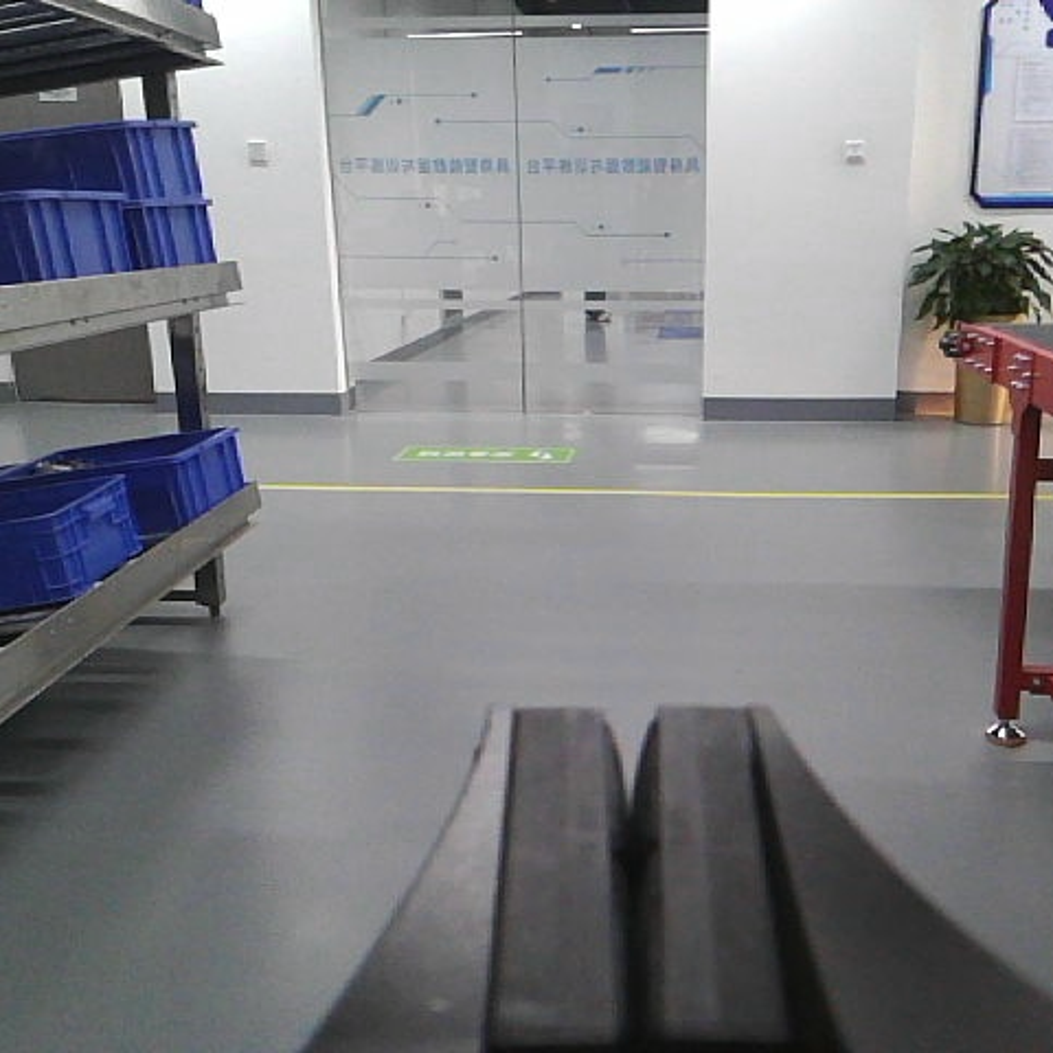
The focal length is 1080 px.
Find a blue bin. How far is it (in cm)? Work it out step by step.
Location: (27, 235)
Endpoints: (31, 192), (39, 279)
Span in pixels = sqrt((39 - 31)^2 + (279 - 192)^2) = 87 px
Real span: about 13.6 cm
Distance from the camera = focal length * real span / span in pixels = 1080 * 13.6 / 87 = 168.8 cm
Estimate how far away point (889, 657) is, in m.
2.465
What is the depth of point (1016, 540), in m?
2.023
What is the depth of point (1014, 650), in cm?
206.5
